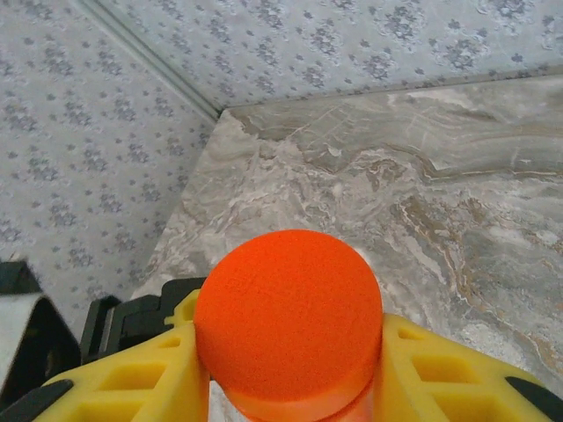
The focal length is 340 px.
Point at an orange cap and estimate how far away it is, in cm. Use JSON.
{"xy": [288, 318], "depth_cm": 8.5}
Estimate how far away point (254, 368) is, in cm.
7.5
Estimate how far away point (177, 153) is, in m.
0.777
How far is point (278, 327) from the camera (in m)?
0.083
